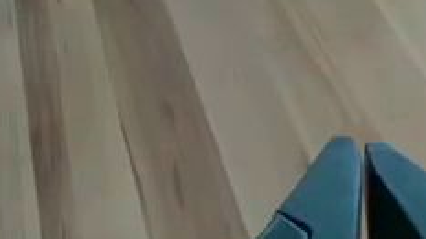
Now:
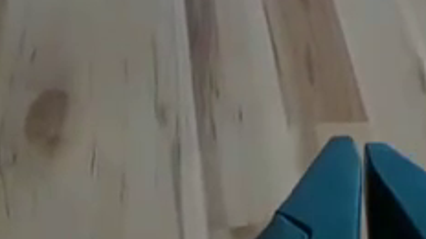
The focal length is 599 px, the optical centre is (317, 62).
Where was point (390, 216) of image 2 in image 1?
on the gripper
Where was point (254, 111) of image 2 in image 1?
out of view
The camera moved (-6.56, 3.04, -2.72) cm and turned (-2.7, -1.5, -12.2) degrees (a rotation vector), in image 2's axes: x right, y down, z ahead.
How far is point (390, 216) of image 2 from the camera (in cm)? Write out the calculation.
In image 1: it moves with the camera, so can't triangulate
Depth ≈ 8.1 cm
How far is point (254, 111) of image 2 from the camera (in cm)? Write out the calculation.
In image 1: out of view, so can't triangulate
Depth ≈ 29.3 cm
